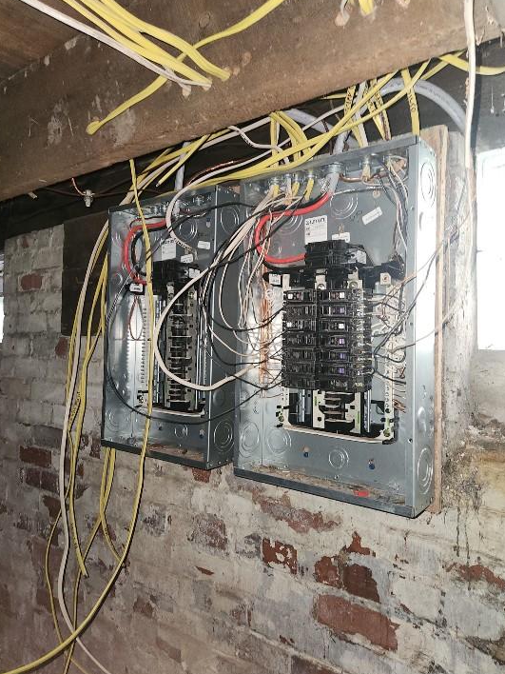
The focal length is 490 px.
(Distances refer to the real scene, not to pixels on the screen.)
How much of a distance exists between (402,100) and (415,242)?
424 mm

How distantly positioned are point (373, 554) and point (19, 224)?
167cm

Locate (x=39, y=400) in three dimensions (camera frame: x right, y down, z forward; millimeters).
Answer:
(-761, 226, 1739)

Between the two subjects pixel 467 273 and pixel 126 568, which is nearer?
pixel 467 273

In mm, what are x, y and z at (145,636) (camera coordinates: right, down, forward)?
(-315, 885, 1439)

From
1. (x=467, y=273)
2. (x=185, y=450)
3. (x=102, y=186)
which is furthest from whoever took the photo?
(x=102, y=186)

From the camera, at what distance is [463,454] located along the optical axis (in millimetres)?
1003

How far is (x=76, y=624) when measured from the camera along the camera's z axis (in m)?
1.57

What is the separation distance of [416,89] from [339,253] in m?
0.35

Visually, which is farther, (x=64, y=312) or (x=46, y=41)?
(x=64, y=312)

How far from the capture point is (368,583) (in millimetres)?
1081

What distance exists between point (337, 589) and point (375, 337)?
0.59m

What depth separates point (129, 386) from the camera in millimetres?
1411

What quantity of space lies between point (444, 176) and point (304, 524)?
2.75 feet

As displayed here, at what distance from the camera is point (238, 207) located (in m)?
1.20

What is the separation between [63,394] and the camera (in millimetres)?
1676

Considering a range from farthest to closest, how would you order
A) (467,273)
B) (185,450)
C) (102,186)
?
1. (102,186)
2. (185,450)
3. (467,273)

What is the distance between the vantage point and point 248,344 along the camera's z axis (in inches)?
45.5

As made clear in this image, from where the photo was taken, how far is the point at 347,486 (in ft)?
3.31

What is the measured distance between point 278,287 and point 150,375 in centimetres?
39

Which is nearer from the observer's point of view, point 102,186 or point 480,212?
point 480,212

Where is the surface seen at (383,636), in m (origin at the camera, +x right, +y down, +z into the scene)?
(0.29, 0.65, 1.06)

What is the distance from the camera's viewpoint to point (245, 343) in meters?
1.16
